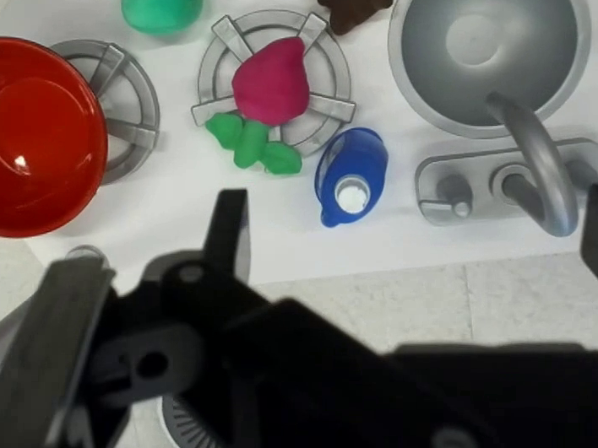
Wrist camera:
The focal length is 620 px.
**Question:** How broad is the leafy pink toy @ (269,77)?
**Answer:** Something like 2.4 inches.

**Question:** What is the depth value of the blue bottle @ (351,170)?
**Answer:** The camera is 17.6 inches from the blue bottle @ (351,170).

